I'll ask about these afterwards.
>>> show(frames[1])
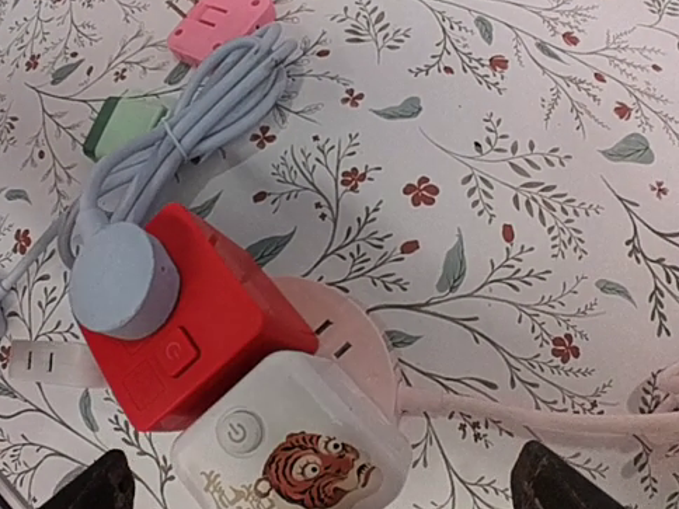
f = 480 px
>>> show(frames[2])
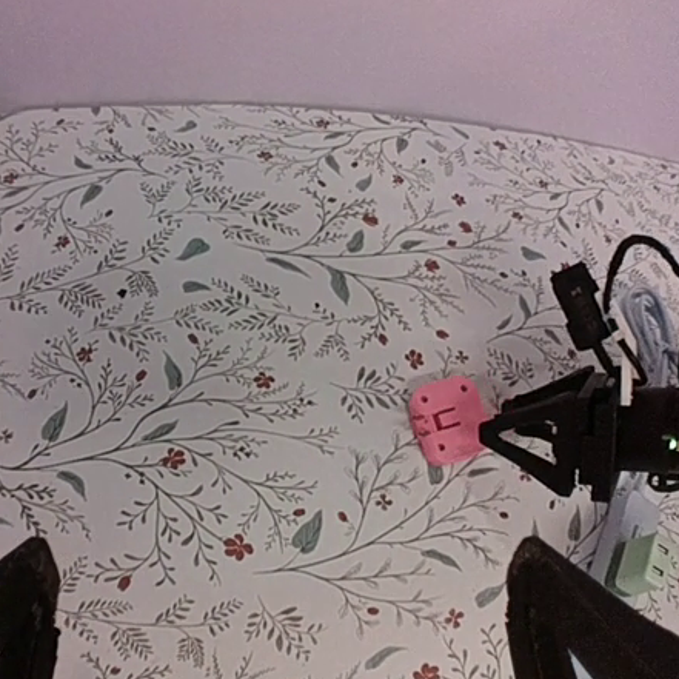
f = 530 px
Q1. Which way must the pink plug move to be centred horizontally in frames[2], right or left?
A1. Left

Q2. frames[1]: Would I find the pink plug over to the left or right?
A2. Left

